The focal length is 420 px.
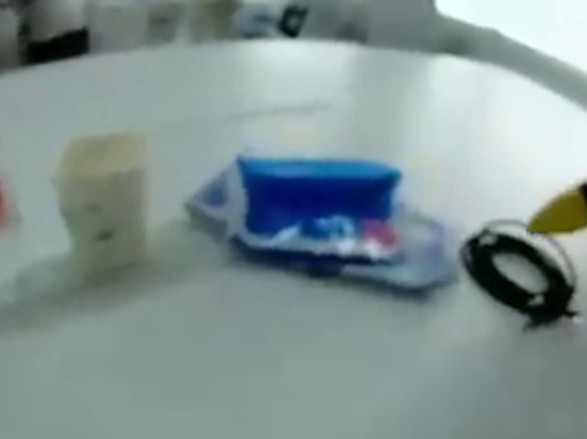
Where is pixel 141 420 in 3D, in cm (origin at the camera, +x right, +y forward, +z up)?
(-7.6, 18.1, -9.7)

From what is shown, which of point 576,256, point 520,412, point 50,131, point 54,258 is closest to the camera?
point 520,412

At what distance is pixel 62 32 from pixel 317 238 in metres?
2.371

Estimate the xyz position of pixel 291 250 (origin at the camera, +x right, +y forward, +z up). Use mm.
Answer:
(-1, 295, -21)

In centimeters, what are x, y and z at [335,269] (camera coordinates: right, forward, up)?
(3.0, 29.6, -3.5)

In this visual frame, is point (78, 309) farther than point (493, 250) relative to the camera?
No

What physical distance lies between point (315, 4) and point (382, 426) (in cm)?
248.5

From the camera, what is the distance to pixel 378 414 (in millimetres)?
203

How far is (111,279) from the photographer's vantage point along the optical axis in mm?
264

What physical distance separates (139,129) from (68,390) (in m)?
0.373

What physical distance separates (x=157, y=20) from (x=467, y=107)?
2.491 m

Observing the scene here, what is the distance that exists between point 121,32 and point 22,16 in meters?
0.793

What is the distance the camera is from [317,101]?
2.191 ft

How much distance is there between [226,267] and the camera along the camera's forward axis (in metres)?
0.289

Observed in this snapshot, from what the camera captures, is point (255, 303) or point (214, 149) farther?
point (214, 149)

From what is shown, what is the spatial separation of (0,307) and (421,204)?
380mm

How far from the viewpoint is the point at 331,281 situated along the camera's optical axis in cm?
29.1

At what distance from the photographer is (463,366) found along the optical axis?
0.240 m

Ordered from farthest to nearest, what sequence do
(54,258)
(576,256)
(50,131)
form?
(50,131)
(576,256)
(54,258)

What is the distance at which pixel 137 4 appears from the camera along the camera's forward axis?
252.0 cm

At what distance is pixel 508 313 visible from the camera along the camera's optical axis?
0.952ft

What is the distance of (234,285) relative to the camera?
275mm
